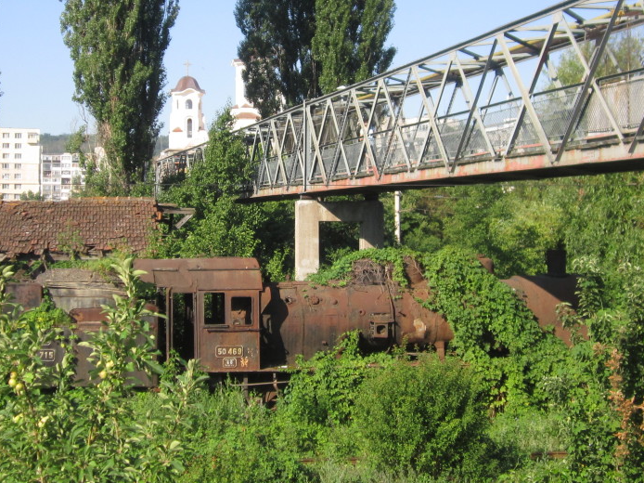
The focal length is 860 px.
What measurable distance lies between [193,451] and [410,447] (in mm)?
7972

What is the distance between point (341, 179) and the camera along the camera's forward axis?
2262cm

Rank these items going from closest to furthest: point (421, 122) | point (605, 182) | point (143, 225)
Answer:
point (421, 122) → point (143, 225) → point (605, 182)

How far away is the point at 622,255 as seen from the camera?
2348 cm

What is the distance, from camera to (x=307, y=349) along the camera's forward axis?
638 inches

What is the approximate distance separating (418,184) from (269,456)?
9187 mm

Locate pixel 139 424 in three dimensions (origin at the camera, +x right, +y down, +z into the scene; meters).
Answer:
(-0.87, 0.86, 4.05)

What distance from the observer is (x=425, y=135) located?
62.0 ft

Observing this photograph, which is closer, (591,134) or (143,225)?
(591,134)

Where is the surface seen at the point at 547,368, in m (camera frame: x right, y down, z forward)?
(4.15, 2.32, 16.46)

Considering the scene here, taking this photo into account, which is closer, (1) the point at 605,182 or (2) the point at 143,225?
(2) the point at 143,225

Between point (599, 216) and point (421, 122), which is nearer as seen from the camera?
point (421, 122)

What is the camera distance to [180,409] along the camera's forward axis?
417 cm

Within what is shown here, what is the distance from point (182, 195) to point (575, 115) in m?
15.5

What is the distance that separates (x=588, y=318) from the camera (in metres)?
9.37

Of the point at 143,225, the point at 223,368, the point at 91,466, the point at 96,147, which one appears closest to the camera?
the point at 91,466

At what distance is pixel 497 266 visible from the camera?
3093cm

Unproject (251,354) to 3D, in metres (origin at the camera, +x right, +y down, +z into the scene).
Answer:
(-1.30, 2.03, 15.54)

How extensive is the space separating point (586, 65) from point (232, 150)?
15.4m

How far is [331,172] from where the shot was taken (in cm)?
2351

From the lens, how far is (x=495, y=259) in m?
32.0

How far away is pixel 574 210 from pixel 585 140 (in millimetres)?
13439

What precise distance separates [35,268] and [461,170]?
10.5 meters
